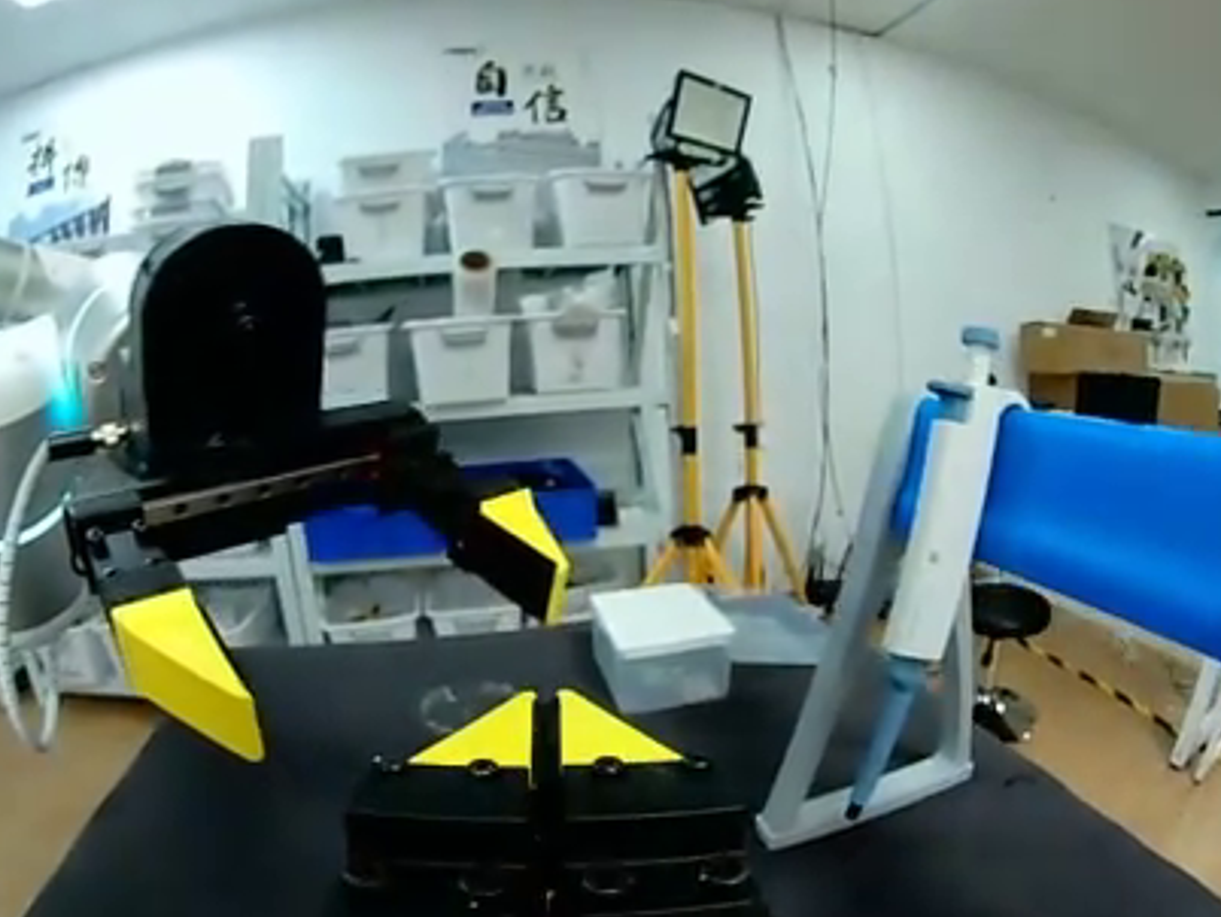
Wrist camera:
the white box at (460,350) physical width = 0.26 meters
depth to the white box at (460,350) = 1.69 meters
